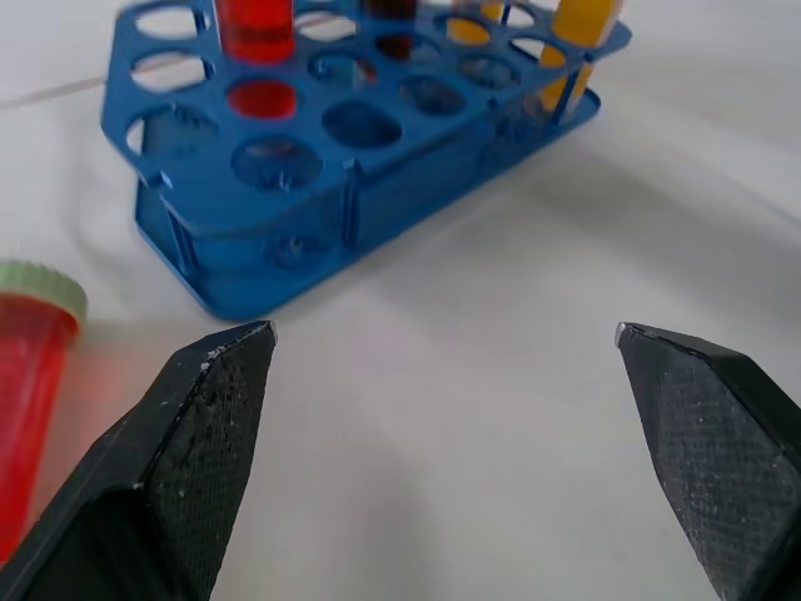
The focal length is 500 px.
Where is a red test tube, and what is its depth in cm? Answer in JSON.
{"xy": [257, 28], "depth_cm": 17.9}
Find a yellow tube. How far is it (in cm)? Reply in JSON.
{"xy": [582, 21], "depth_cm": 22.5}
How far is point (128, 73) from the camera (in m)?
0.170
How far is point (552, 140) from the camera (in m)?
0.260
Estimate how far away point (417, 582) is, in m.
0.130
